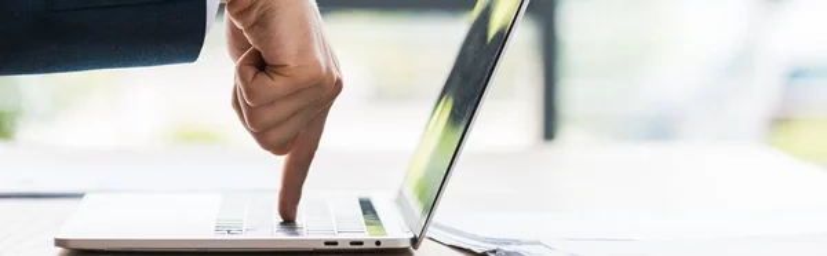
Prompt: What's the range from the camera to the laptop keyboard?
Response: 115.1 cm

Prompt: Quick sanity check: the surface at 281,66 more than 180 cm out from the camera?
Response: No

Prompt: The surface at 116,14 closer than 50 cm to the lens?
Response: No

Prompt: What's the camera's distance to the surface at 303,77?
Response: 105.2 cm

Prompt: Estimate how far from the lens the surface at 42,2 is.
Response: 104.9 cm

